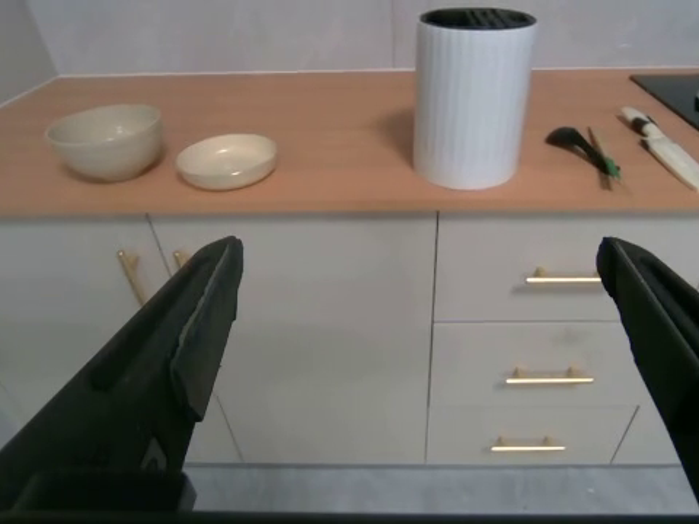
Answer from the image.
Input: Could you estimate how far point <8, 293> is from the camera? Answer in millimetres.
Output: Approximately 741 millimetres.
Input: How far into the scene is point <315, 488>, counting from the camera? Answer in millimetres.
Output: It's roughly 1036 millimetres from the lens.
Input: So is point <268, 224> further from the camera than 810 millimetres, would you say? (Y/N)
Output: N
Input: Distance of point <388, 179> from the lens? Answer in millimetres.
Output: Somewhere near 605 millimetres.
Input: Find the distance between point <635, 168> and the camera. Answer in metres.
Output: About 0.603 metres from the camera.
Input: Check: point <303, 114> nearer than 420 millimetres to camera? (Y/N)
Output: N
